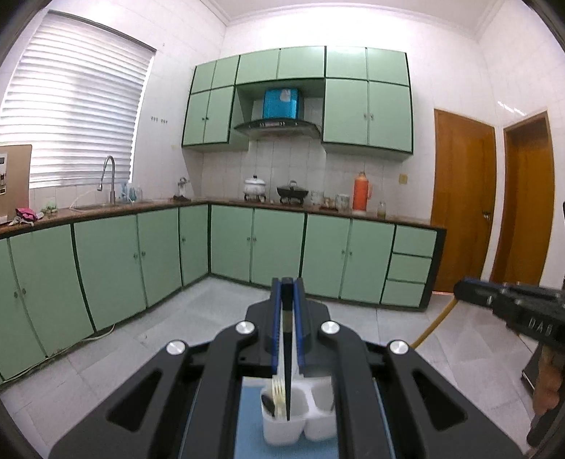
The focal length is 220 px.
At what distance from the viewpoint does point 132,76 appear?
1292 mm

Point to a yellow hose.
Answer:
(435, 321)

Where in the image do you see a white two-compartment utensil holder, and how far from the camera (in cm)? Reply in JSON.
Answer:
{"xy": [299, 418], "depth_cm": 23.3}

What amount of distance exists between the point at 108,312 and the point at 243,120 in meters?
2.176

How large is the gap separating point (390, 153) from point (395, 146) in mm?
149

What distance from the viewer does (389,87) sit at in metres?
1.462

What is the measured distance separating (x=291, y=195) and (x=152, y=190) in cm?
135.3

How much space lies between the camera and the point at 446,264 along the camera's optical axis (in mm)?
1933

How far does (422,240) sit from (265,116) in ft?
5.946

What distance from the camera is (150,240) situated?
1.356 meters

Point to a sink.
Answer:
(92, 207)

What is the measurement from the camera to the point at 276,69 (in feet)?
5.684

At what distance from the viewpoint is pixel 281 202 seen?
210.7cm

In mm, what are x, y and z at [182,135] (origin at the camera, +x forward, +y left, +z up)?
(2151, 1115, 1051)

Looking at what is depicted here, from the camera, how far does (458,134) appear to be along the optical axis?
1.664 meters

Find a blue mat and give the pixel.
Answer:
[256,443]

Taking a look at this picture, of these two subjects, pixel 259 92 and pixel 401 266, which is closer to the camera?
pixel 401 266

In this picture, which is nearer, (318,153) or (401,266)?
(401,266)

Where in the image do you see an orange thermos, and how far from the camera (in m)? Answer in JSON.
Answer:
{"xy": [361, 193], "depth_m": 1.675}

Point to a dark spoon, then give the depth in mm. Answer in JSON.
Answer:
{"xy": [267, 405], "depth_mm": 257}

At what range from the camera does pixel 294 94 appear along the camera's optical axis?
1.874 meters

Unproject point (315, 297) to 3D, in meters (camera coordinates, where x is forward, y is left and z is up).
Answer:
(1.867, -0.283, -0.597)
